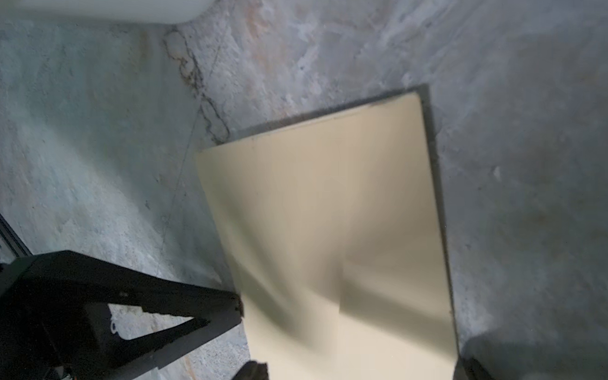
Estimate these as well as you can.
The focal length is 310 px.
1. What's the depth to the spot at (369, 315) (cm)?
10.5 centimeters
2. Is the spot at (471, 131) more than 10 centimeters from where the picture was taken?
no
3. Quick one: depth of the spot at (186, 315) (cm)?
15.3 centimeters
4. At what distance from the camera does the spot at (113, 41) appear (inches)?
6.6 inches
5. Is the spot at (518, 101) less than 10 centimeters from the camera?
yes
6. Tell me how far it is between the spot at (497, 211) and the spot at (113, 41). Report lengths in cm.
18.1 centimeters
